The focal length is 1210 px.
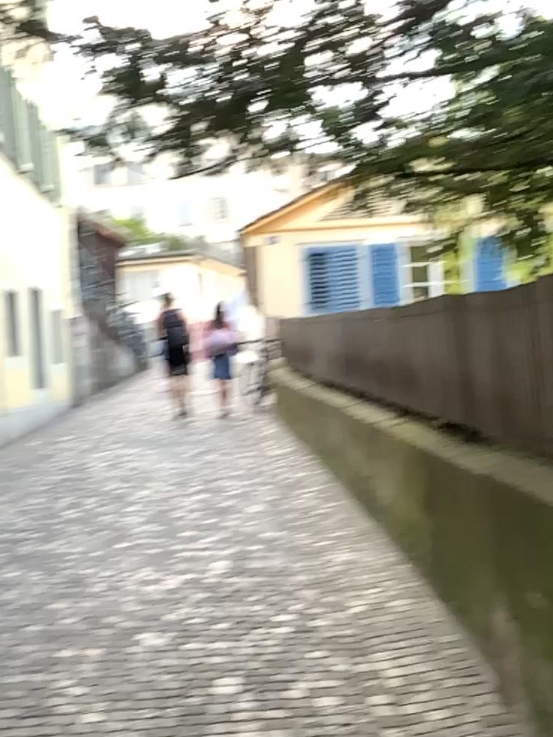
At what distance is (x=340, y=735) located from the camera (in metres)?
3.94

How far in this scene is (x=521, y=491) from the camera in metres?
3.79

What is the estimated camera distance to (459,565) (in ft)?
16.3

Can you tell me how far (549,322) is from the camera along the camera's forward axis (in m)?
3.83

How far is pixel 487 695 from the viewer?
4201mm
